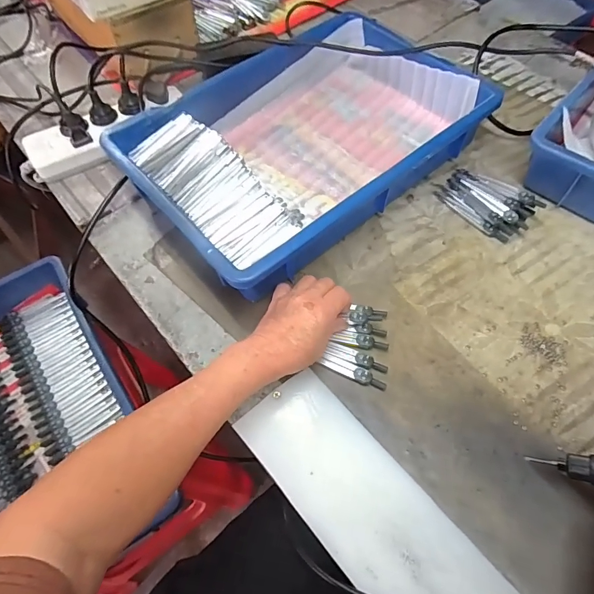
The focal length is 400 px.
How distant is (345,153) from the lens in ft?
1.828

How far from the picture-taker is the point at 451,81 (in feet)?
1.749

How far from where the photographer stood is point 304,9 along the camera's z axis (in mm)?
727

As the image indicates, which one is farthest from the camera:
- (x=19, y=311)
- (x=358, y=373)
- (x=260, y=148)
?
(x=19, y=311)

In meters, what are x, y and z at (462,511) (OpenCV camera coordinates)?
(0.145, 0.188, 0.339)

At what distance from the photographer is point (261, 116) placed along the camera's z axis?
1.958ft

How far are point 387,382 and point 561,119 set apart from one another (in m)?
0.379

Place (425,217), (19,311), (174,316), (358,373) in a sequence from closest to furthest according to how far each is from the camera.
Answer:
1. (358,373)
2. (174,316)
3. (425,217)
4. (19,311)

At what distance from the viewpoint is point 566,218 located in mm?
493

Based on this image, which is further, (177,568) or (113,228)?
(113,228)

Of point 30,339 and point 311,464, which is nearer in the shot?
point 311,464

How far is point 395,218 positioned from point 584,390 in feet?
0.922

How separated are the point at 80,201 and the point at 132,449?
388 millimetres

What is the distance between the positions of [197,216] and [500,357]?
0.363 m

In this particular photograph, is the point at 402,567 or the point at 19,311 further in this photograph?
the point at 19,311

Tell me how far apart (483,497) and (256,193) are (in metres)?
0.388

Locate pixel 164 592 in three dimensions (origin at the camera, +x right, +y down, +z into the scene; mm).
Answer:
(-128, 287, 387)

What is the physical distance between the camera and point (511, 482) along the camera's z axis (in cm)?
35.0

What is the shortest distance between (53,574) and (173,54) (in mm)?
671

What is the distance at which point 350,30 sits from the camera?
0.603m

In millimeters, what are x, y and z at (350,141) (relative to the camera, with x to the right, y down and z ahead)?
(76, -218, 570)

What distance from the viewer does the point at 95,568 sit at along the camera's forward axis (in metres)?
0.258

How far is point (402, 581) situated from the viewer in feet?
1.017
